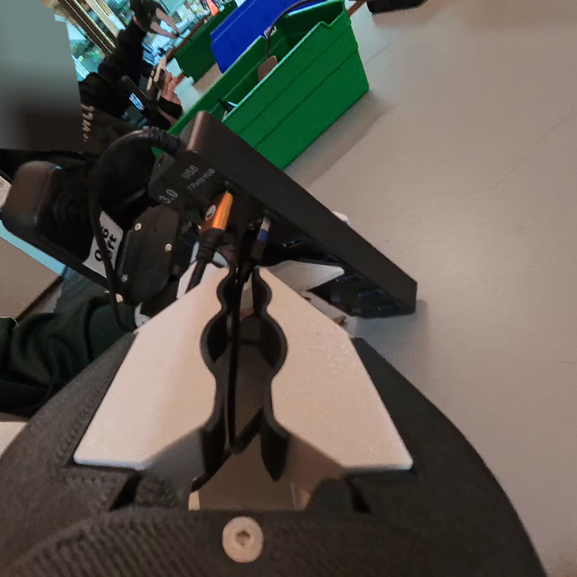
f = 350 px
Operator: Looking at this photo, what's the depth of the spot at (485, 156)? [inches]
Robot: 11.4 inches
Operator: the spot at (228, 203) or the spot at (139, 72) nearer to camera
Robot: the spot at (228, 203)
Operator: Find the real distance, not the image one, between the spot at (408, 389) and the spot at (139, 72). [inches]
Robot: 48.1 inches
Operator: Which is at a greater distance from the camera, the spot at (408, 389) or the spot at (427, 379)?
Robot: the spot at (427, 379)
